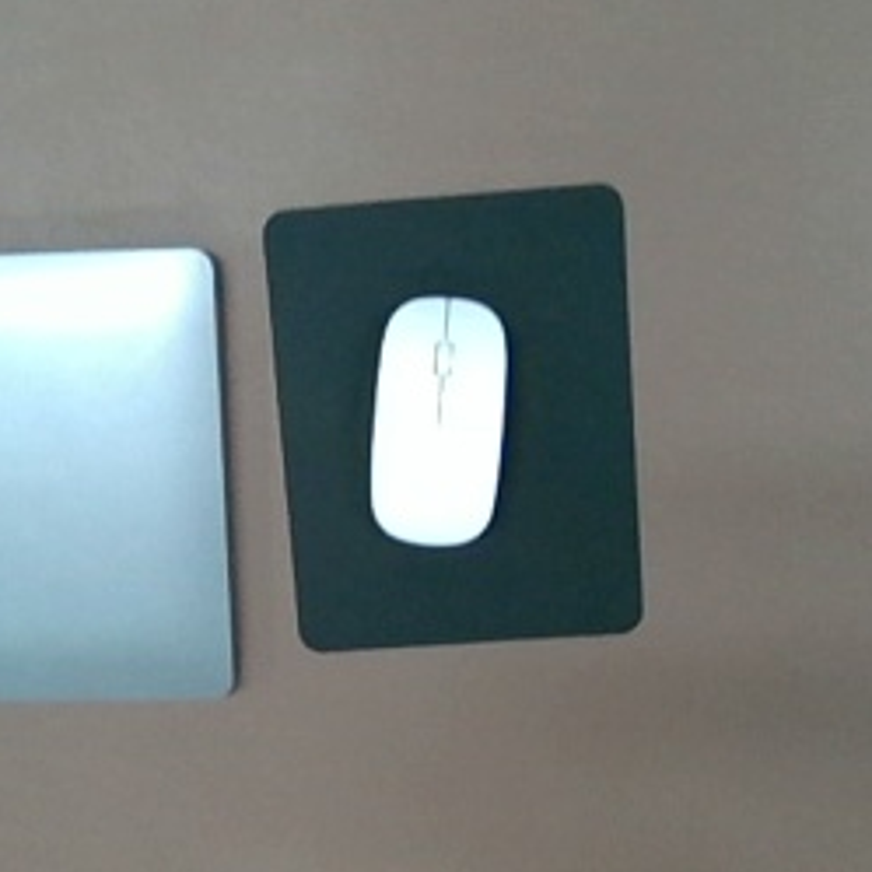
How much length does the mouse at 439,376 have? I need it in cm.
11.5 cm
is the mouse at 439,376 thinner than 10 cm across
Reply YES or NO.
YES
